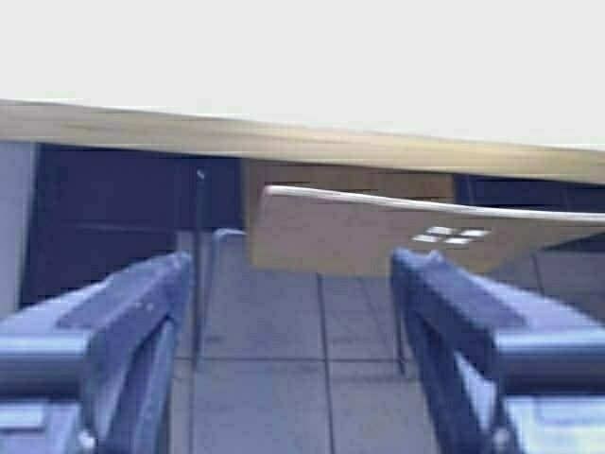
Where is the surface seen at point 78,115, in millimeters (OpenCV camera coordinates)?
(-230, -134, 644)

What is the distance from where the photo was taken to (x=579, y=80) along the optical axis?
2.570 feet

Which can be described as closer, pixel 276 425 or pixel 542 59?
pixel 542 59

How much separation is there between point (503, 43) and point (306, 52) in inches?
10.03

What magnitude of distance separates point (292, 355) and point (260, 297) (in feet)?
0.449

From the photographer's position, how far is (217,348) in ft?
4.096

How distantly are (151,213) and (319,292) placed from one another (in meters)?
0.392

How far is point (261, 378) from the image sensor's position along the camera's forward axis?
124.3 centimetres

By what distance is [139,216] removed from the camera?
1.322m

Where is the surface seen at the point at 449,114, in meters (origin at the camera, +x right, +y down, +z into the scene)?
(0.165, -0.149, 0.711)

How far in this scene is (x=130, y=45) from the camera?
67.6cm

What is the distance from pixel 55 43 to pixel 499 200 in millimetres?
1185

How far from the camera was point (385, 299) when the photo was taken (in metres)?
1.366

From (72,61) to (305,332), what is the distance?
30.79 inches

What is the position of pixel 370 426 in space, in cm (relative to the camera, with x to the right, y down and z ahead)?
(13.2, 35.8, 125.3)

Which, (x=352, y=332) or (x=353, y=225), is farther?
(x=352, y=332)

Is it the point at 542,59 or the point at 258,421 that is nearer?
the point at 542,59

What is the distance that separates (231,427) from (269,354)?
0.161 m

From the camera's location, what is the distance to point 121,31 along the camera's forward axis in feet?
2.232

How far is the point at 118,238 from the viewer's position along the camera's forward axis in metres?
1.294

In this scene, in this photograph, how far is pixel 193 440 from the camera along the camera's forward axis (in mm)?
1173
